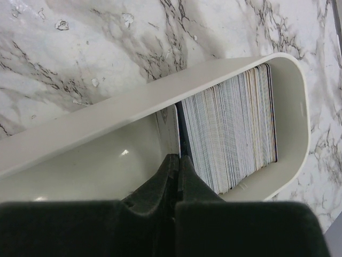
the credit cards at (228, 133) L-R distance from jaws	right: 34 mm
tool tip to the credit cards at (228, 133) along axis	25 mm
